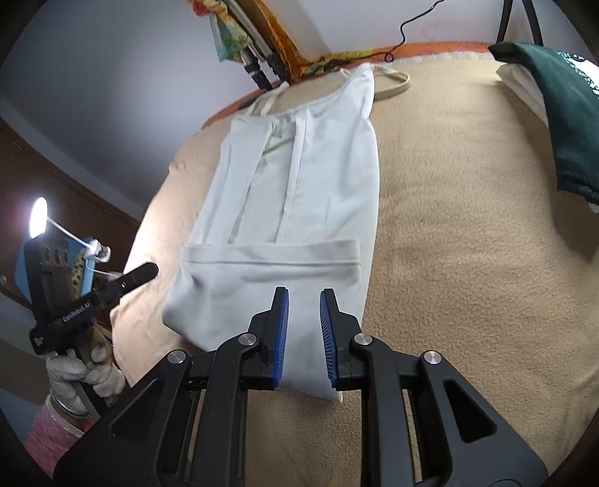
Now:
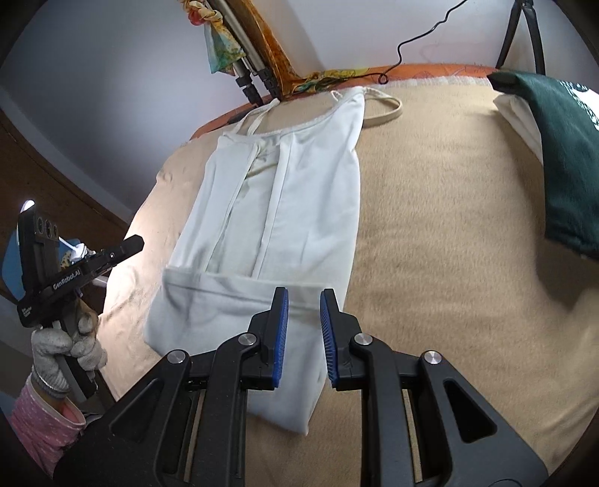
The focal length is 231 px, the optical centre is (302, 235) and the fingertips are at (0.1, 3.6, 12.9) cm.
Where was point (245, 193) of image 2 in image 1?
[262, 168]
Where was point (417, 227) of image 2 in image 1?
[436, 184]
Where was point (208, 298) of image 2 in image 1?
[231, 269]
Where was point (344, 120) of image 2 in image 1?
[355, 94]
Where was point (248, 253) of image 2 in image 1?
[271, 221]
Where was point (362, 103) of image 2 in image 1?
[372, 78]
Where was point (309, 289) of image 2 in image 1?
[338, 244]
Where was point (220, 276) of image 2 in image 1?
[243, 246]
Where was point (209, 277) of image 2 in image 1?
[231, 249]
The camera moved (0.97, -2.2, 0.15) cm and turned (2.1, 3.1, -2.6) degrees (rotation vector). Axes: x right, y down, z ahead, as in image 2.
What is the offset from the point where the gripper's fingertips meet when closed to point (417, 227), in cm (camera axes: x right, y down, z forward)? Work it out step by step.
Same point in image 1: (436, 184)
Lens distortion: too large to triangulate
Estimated depth ≈ 15.3 cm
Right of the camera ≈ 8.4 cm
Down from the camera ≈ -0.6 cm
Offset = (right, down, depth) − fingertips = (8.4, -0.6, 15.3) − (0.1, 3.6, 12.9) = (8.3, -4.2, 2.4) cm
Between the fingers? no
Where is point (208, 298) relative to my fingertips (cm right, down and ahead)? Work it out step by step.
Same point in image 1: (231, 269)
Lens distortion: too large to triangulate
Estimated depth ≈ 18.8 cm
Right of the camera ≈ -8.3 cm
Down from the camera ≈ 5.6 cm
Offset = (right, down, depth) − fingertips = (-8.3, 5.6, 18.8) − (0.1, 3.6, 12.9) = (-8.4, 2.0, 5.9) cm
Between the fingers? no
